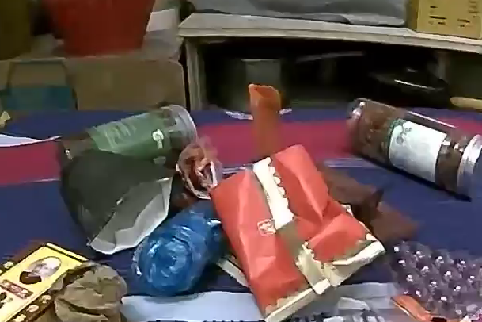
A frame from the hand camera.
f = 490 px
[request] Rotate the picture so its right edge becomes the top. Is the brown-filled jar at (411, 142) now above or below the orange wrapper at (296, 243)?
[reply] Above
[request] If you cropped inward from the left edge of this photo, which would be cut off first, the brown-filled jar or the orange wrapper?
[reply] The orange wrapper
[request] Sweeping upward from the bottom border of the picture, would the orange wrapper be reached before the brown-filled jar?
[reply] Yes
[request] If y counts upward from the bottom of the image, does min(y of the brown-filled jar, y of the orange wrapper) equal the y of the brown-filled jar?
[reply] No
